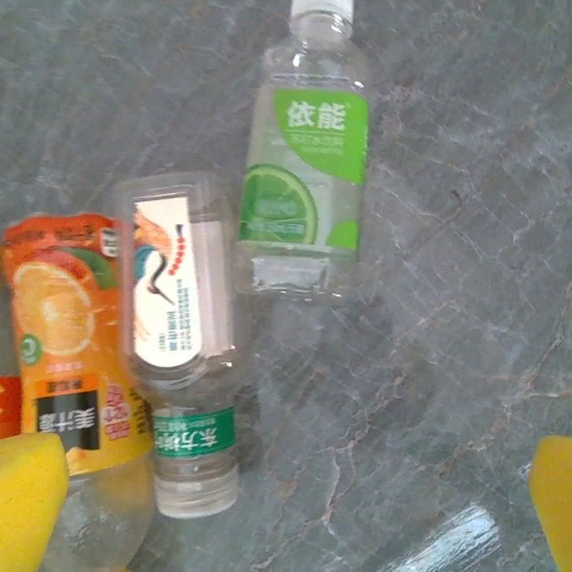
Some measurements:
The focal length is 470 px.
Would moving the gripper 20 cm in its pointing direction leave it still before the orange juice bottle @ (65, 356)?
no

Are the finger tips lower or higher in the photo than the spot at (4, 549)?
higher

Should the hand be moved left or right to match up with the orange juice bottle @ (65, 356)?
left

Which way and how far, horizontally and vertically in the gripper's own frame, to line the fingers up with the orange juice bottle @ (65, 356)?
left 0.109 m, down 0.055 m

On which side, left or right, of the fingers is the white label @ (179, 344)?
left

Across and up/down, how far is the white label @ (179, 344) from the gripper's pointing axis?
left 0.054 m, down 0.046 m

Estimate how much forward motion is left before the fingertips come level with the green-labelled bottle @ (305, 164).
around 0.144 m

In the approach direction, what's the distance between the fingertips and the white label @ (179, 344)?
around 0.109 m

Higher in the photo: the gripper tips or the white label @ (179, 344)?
the white label @ (179, 344)

